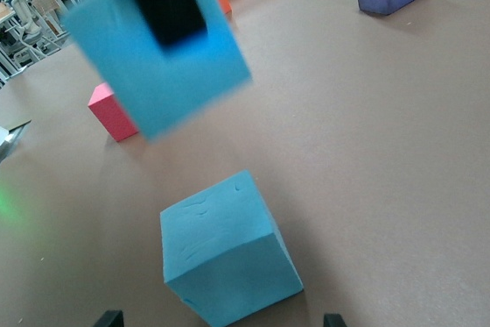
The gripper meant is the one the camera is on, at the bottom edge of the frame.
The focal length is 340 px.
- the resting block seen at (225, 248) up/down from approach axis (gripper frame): Up: 3.2 cm
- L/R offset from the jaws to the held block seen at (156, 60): Left: 2.7 cm
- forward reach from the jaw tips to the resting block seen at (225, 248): 1.5 cm
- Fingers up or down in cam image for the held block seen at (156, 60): Up
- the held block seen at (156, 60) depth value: 13.5 cm
